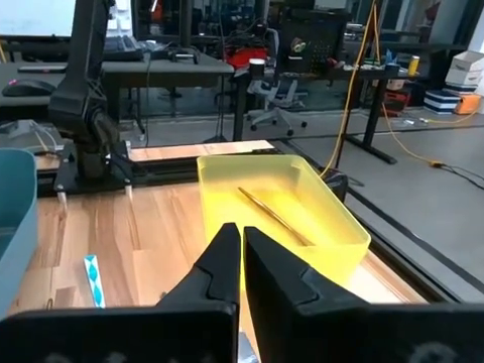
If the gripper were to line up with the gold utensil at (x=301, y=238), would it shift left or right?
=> right
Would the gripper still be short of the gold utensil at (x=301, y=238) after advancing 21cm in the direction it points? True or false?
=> True
